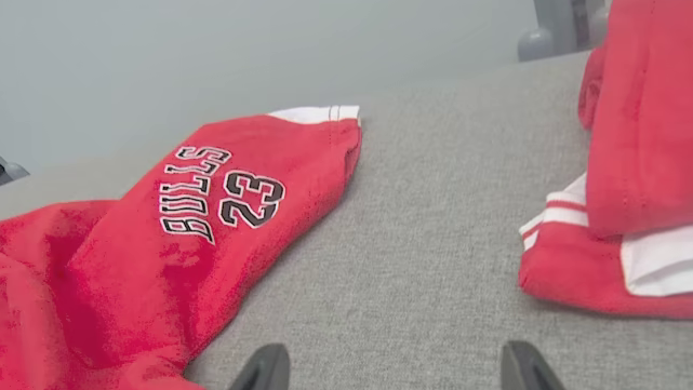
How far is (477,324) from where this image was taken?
0.626 feet

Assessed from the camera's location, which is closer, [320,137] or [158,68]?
[320,137]

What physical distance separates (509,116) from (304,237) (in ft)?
0.423

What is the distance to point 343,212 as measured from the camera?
0.293 meters

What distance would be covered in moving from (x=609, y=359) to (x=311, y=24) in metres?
0.608

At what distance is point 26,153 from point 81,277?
0.821 metres

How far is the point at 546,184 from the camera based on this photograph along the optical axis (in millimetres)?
235

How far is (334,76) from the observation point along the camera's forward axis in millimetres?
728

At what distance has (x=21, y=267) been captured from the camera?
254 mm

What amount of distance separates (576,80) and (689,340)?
0.182 metres

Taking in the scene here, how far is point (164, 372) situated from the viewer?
0.737ft

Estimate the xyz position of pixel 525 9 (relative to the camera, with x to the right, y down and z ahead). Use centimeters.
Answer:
(19.1, -19.3, 59.9)

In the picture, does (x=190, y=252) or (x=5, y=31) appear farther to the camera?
(x=5, y=31)

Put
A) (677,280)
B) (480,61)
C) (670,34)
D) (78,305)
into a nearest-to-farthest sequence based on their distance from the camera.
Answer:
(677,280)
(670,34)
(78,305)
(480,61)

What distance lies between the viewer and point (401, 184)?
29.3 cm

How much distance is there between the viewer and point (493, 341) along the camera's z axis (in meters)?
0.181

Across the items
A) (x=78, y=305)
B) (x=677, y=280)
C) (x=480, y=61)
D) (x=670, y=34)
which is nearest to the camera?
(x=677, y=280)

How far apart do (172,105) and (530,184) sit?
707mm

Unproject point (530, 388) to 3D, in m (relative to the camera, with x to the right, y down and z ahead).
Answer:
(0.032, 0.033, 0.087)

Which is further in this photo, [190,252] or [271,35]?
[271,35]

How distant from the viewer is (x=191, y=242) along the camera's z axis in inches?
10.64

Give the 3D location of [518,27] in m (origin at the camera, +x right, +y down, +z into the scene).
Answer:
(0.188, -0.179, 0.613)

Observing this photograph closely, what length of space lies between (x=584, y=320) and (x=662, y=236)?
0.036 metres
